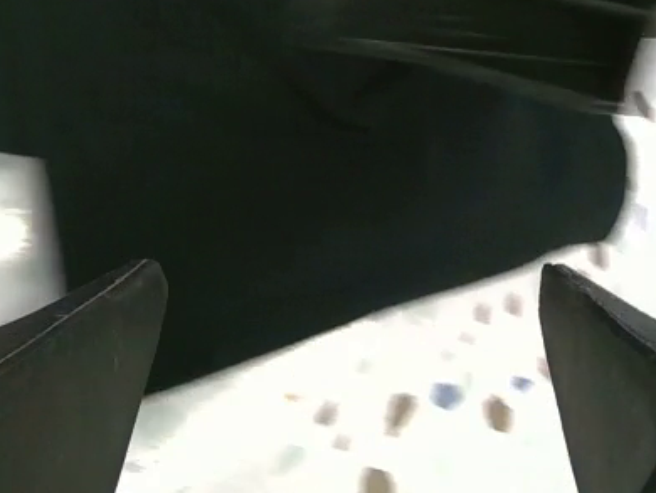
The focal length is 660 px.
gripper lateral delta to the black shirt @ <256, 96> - 1.5 inches to the left.
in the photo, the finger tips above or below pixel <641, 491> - Above.
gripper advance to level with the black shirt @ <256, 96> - 4.0 inches.
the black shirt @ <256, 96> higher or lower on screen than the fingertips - Higher.
